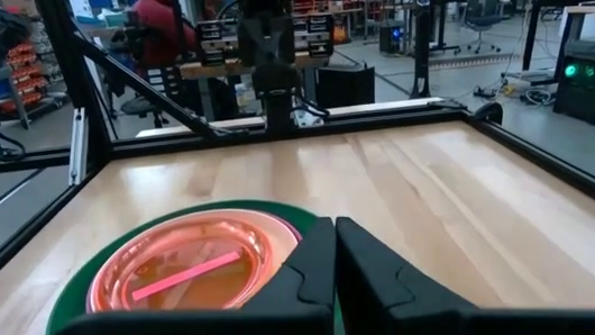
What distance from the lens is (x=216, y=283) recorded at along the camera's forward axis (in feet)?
1.063

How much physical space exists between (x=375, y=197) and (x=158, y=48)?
6.636ft

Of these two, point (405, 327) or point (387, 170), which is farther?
point (387, 170)

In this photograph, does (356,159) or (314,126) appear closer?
(356,159)

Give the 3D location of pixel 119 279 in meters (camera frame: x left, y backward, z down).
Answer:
(0.159, -0.320, 0.100)

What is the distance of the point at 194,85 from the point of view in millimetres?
2183

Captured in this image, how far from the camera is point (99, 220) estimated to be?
502 mm

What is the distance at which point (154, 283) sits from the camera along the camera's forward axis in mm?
324

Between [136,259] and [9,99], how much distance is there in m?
4.521

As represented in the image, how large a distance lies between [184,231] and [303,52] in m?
0.297

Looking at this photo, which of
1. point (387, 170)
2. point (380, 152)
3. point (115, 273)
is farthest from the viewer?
point (380, 152)

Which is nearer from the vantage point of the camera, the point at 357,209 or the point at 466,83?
the point at 357,209

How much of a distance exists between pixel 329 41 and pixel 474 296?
37.6cm

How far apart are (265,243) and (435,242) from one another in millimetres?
183

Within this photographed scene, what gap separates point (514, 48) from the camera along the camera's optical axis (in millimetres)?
5018

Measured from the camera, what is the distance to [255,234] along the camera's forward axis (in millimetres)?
370

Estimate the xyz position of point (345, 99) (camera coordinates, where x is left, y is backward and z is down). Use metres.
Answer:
(-0.366, -2.845, -0.519)

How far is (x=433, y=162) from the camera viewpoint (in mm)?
578

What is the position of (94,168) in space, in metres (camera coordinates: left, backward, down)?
(0.377, -0.676, 0.001)

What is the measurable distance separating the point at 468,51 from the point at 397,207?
554.3 centimetres

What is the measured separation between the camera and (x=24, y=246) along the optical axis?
465mm

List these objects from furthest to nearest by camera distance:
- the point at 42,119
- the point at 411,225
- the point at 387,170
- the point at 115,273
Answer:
the point at 42,119
the point at 387,170
the point at 411,225
the point at 115,273

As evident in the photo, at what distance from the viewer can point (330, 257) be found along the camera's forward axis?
0.079 meters
